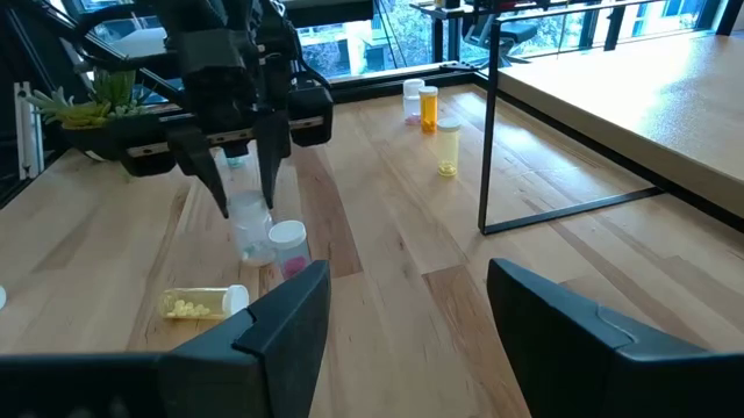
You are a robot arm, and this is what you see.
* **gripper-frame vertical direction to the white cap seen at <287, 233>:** down
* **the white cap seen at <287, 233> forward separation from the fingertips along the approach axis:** 15.0 centimeters
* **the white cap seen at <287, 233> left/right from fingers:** 7.7 centimeters to the left
